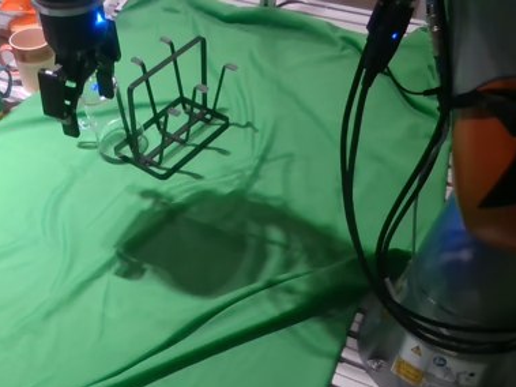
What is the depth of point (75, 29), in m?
0.709
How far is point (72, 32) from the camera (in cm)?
71.1
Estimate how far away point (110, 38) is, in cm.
80.9
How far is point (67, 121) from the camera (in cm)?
78.6
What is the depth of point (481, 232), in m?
0.522
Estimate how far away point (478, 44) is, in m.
0.476
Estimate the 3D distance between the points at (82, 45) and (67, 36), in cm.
2.0
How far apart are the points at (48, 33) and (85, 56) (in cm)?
5.8
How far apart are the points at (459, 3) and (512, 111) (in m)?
0.092
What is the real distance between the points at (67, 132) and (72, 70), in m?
0.084
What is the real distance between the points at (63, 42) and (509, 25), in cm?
46.3
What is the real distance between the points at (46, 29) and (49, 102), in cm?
8.6
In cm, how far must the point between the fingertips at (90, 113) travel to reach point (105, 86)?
4.5
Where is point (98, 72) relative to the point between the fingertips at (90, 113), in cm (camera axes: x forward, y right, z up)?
0.0, 1.1, 5.5
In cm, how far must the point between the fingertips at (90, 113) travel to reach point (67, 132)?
5.7
